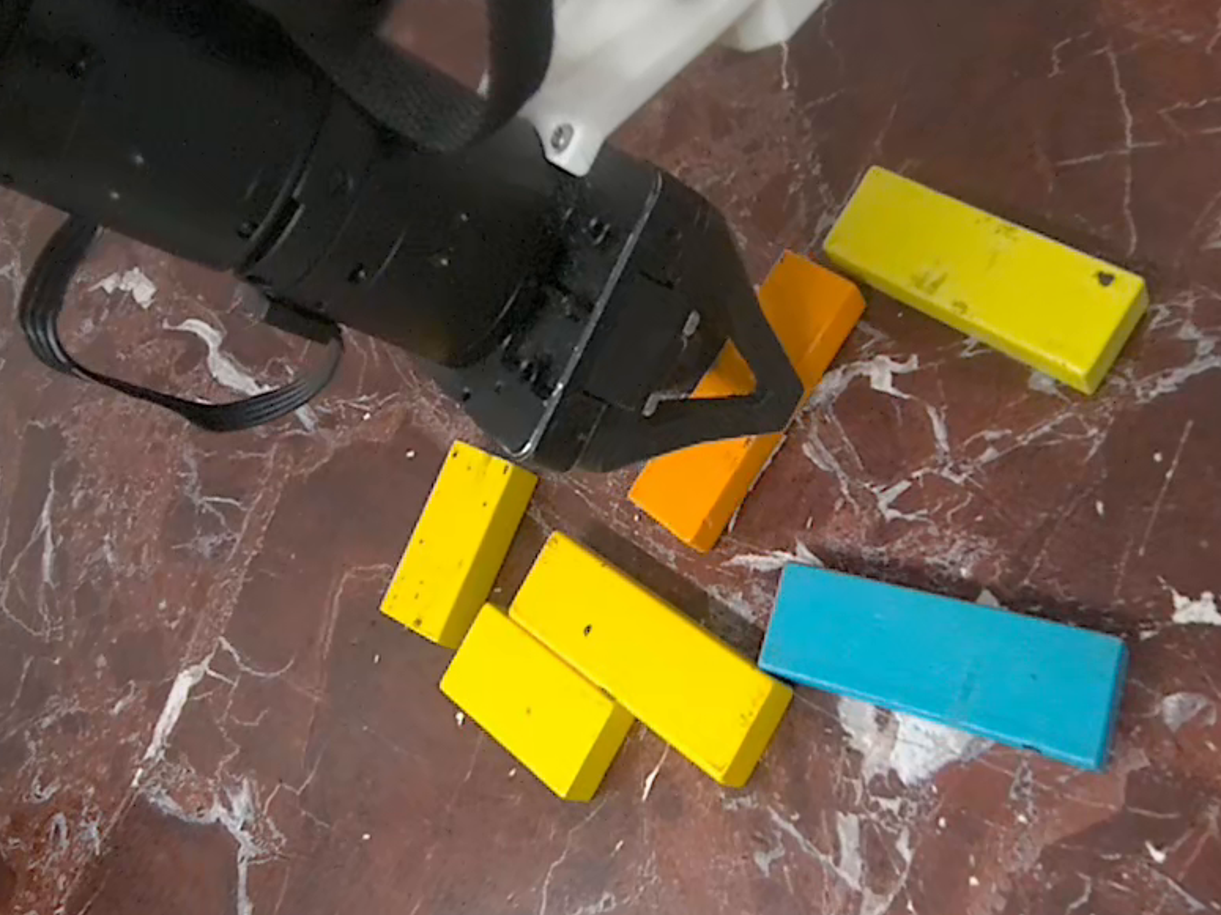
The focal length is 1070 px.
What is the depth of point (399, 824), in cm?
35.0
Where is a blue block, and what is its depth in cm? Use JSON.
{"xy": [991, 673], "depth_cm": 26.3}
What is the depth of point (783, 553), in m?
0.316
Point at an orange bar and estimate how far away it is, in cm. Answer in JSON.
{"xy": [697, 496], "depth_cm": 31.8}
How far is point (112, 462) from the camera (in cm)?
48.3
